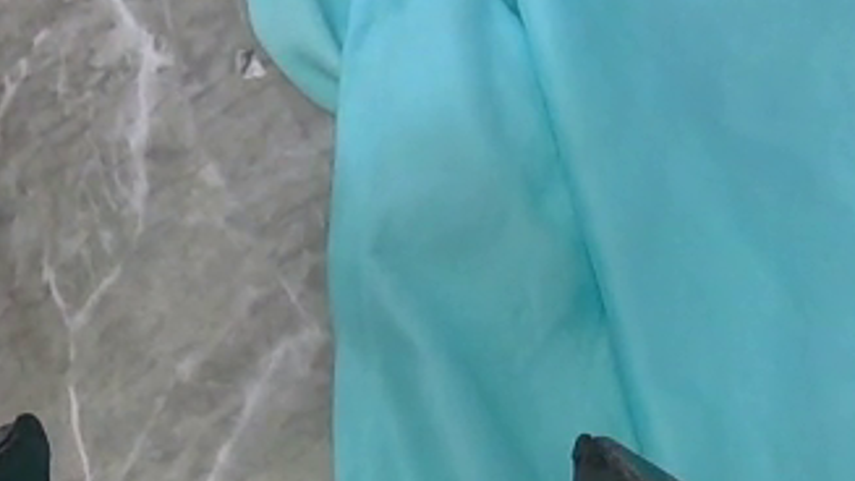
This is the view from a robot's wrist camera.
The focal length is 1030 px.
How should I move, left or right, to get my gripper in line with the teal cloth at (x=743, y=37)? Return JSON.
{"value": "right"}

